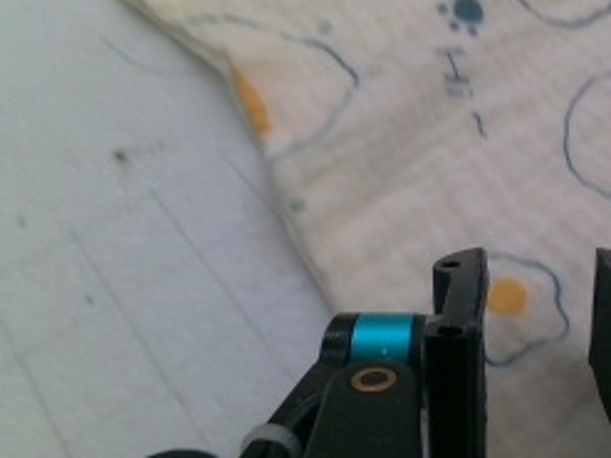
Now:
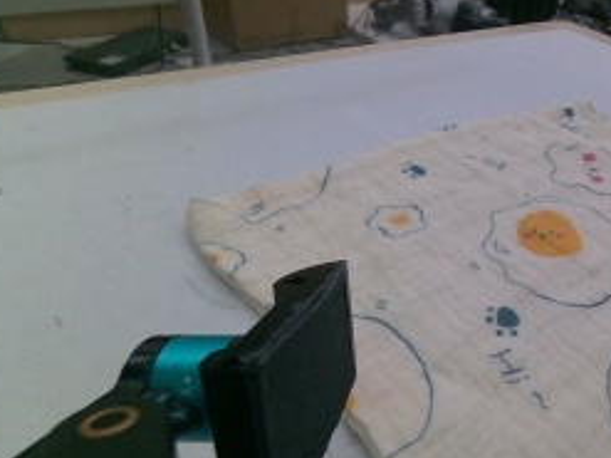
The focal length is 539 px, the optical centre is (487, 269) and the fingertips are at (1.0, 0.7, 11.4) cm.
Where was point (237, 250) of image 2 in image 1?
out of view
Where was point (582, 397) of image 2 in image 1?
[532, 125]
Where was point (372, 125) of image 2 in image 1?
out of view
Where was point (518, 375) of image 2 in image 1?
[462, 86]
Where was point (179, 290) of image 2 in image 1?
[97, 55]
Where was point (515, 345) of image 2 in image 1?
[470, 48]
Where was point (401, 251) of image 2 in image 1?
out of view
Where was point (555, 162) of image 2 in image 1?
out of view
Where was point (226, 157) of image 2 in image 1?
out of view
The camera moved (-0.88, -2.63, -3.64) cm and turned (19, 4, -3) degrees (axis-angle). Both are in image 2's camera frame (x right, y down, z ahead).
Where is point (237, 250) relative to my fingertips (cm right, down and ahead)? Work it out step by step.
In image 1: out of view, so can't triangulate
Estimated depth ≈ 23.1 cm
Right of the camera = (x - centre x) * depth / focal length = (237 - 487) * 23.1 / 539 = -10.7 cm
Down from the camera = (y - centre y) * depth / focal length = (250 - 269) * 23.1 / 539 = -0.8 cm
From the fingertips = (right, down, depth) - fingertips = (-10.7, -0.8, 23.1) - (1.0, 0.7, 11.4) = (-11.7, -1.5, 11.7) cm
Would the fingertips close on that exact spot? no
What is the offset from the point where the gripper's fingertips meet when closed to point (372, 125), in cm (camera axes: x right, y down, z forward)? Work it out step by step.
In image 1: out of view, so can't triangulate
Estimated depth ≈ 34.3 cm
Right of the camera ≈ -7.4 cm
Down from the camera ≈ -9.3 cm
From the fingertips = (right, down, depth) - fingertips = (-7.4, -9.3, 34.3) - (1.0, 0.7, 11.4) = (-8.4, -10.0, 22.9) cm
Would the fingertips close on that exact spot? no
